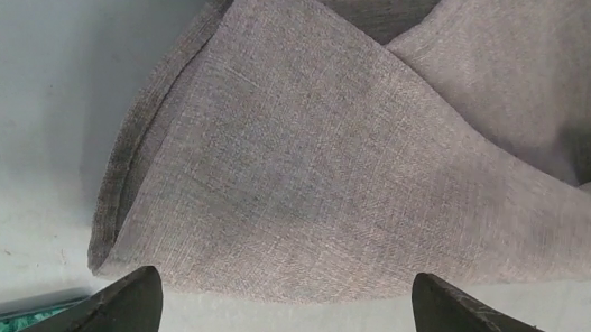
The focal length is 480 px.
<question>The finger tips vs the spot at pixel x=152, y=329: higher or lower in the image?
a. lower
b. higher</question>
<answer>b. higher</answer>
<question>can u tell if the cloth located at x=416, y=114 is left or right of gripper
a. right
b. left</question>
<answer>a. right</answer>
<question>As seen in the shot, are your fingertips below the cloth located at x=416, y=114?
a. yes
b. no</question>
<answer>a. yes</answer>
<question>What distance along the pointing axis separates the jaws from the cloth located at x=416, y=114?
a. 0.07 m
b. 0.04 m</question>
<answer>a. 0.07 m</answer>
